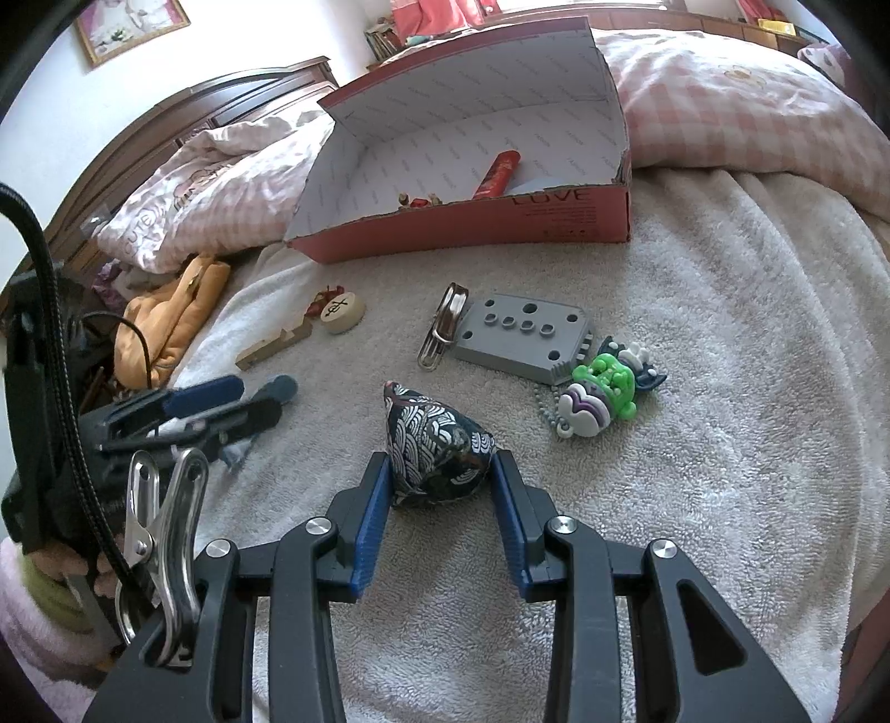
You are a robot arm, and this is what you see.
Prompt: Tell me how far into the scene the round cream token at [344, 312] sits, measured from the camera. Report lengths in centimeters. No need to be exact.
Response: Looks like 21 cm.

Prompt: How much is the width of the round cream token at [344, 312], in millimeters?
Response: Maybe 31 mm.

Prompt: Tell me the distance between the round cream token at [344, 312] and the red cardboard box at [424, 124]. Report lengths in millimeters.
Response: I'd say 237 mm.

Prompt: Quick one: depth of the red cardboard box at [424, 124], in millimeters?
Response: Roughly 288 mm.

